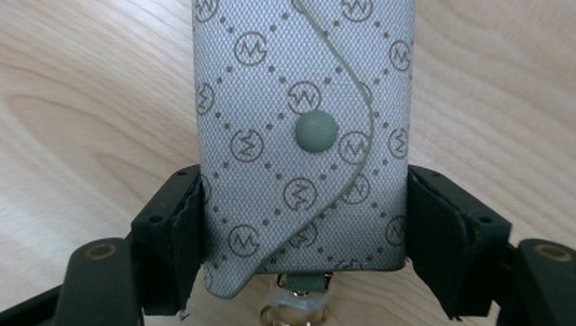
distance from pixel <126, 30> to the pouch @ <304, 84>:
8.3 centimeters
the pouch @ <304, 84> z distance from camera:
7.9 centimeters
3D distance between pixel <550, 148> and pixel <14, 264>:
22.3 centimeters
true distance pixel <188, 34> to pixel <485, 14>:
11.9 centimeters
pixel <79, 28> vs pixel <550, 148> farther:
pixel <550, 148>
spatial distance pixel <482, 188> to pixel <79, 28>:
17.3 centimeters
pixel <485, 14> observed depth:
13.2 centimeters
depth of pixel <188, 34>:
12.1 centimeters
